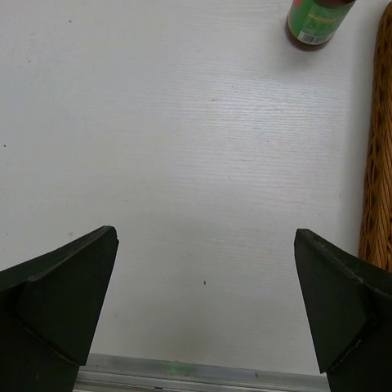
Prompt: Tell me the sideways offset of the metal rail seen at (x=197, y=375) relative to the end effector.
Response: Roughly 0.6 inches left for the metal rail seen at (x=197, y=375).

